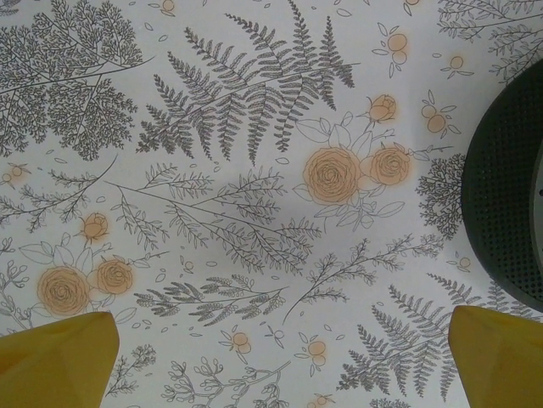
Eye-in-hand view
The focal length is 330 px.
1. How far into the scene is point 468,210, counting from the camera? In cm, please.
23.1 centimetres
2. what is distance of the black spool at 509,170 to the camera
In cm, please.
22.5 centimetres
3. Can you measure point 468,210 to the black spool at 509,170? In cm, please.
3.8 centimetres
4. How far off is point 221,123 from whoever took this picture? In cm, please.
23.0 centimetres
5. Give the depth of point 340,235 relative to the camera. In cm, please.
23.8 centimetres
